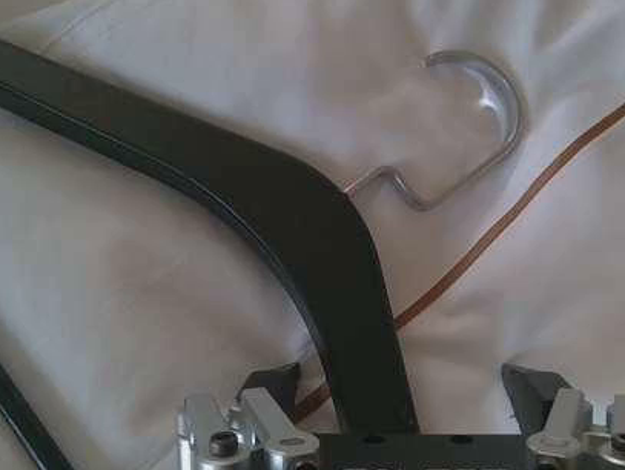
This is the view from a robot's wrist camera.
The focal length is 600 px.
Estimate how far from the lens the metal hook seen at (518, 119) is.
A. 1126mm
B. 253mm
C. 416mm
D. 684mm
B
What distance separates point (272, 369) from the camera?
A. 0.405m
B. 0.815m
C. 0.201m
C
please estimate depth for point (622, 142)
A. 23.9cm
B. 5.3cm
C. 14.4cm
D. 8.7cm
A
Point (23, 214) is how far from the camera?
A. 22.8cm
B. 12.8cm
A
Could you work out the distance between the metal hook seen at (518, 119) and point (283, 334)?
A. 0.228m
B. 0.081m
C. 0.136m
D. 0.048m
C
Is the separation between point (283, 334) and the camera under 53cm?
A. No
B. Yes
B
